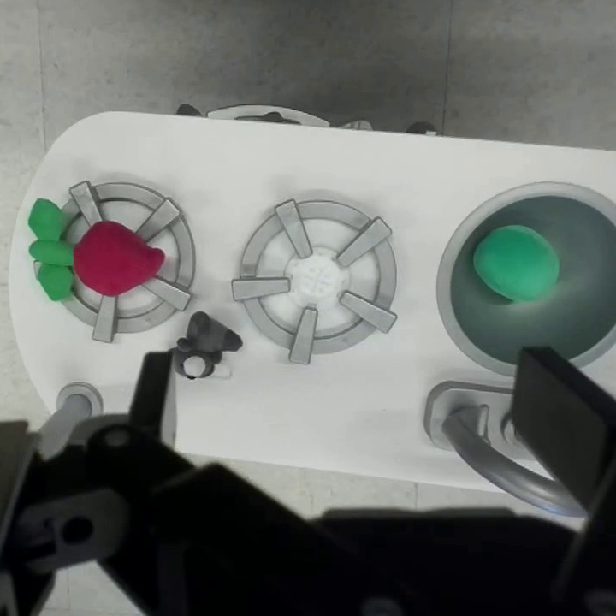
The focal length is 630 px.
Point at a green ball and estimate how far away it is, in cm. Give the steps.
Position in the image: (514, 259)
Opposite edges: (488, 234), (547, 293)
Apparent span = √((547 - 488)² + (293 - 234)²) = 83 px
Physical span ≈ 7.0 cm
Distance = focal length · physical span / apparent span = 630 · 7.0 / 83 = 53.1 cm
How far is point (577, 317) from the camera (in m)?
0.553
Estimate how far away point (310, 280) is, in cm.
56.2
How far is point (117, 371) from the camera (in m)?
0.607
